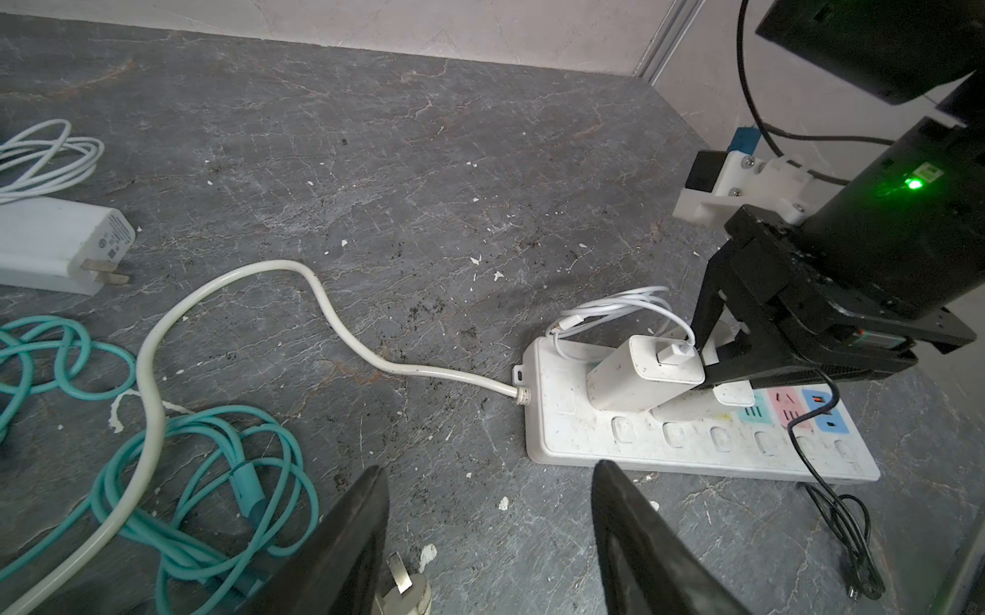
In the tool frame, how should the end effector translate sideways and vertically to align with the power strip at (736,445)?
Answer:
right: 7.2 in, down: 4.8 in
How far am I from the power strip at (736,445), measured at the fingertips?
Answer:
9.9 in
